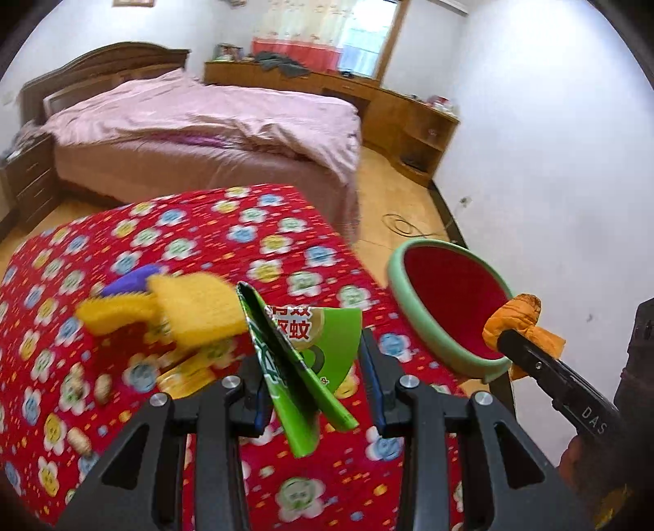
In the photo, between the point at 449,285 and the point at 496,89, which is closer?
the point at 449,285

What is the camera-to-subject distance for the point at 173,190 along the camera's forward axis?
859 mm

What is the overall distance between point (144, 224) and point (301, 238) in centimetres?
23.0

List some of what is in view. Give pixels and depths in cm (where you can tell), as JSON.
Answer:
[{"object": "flattened green cardboard box", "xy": [302, 360]}, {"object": "red flowered tablecloth", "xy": [204, 245], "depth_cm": 28.8}, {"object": "bin", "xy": [433, 331], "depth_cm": 24.9}, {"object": "cable", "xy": [400, 227]}, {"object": "orange wrapper", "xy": [519, 319], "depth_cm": 13.7}, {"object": "bed", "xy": [196, 131], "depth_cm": 77.9}]

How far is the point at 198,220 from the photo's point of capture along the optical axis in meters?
0.319

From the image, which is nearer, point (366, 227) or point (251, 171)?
point (251, 171)

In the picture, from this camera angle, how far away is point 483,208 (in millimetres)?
1327

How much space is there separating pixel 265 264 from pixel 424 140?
257.2 cm

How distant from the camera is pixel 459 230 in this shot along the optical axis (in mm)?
1586

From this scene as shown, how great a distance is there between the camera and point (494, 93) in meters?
1.204

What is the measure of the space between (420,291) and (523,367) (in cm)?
34.3

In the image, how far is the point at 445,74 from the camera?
214.8cm

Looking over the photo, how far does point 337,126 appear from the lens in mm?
1109

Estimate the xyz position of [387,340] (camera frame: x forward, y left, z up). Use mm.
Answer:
(254, -67, -74)

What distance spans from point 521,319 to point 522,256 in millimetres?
1131

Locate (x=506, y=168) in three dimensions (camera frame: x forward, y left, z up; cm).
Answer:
(111.9, -108.9, 60.9)

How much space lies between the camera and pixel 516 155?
102.4 cm
